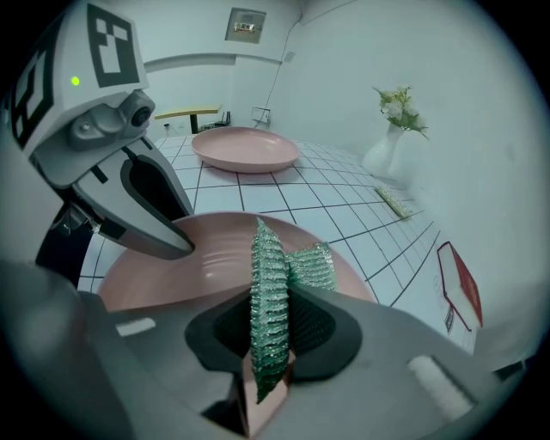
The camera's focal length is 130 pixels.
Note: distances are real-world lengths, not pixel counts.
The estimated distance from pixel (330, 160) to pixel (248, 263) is 0.412 m.
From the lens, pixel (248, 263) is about 0.121 m away.
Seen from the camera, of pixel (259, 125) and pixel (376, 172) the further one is pixel (259, 125).
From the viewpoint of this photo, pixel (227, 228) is 0.119 m away.
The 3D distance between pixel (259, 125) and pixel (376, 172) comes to 2.143 m.
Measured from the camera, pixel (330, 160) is 0.384 m away.
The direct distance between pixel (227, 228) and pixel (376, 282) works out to 0.201 m.
